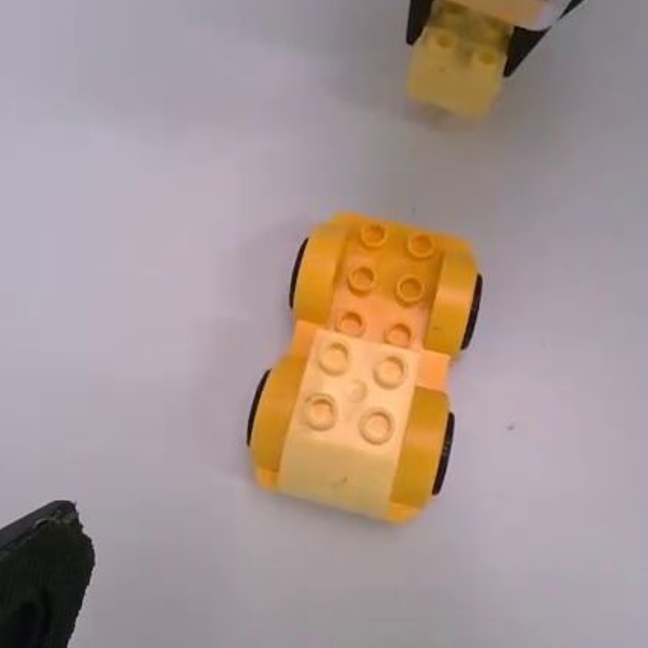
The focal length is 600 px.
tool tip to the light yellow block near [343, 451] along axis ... 0.061 m
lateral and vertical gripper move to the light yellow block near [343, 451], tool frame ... left by 0.008 m, then down by 0.031 m
